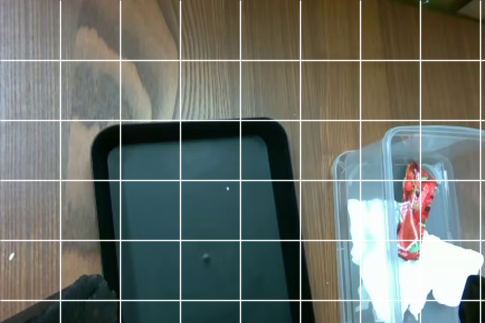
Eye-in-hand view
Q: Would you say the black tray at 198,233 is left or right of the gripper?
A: left
